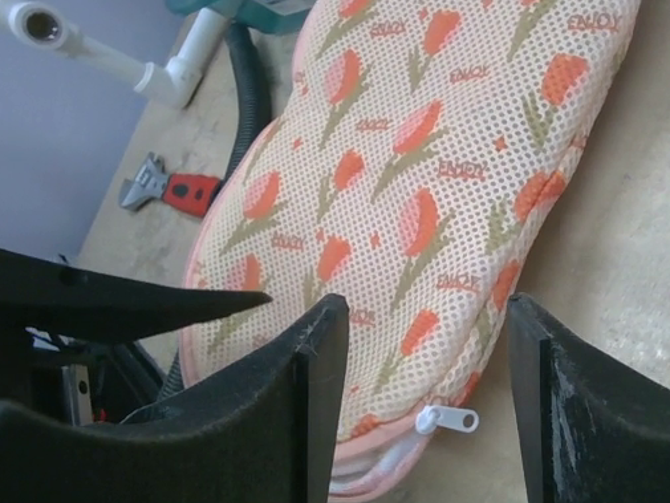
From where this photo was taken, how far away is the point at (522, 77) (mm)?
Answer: about 224 mm
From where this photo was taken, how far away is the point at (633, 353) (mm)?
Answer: about 204 mm
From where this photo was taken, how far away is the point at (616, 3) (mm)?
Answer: about 205 mm
